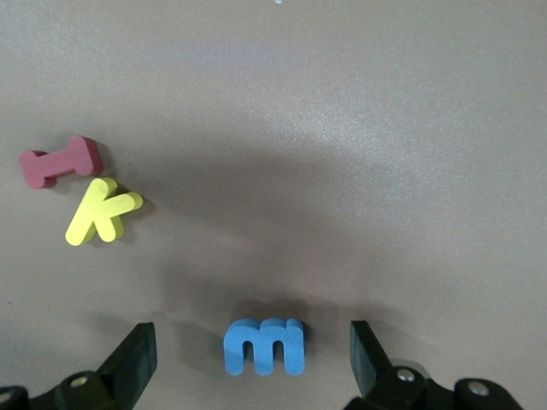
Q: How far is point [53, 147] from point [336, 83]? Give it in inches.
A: 5.1 in.
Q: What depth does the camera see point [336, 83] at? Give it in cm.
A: 13.7 cm.
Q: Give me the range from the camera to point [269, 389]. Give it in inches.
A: 6.2 in.
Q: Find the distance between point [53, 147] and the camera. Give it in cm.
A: 14.8 cm.
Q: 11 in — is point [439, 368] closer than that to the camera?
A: Yes.
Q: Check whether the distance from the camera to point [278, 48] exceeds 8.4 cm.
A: Yes.
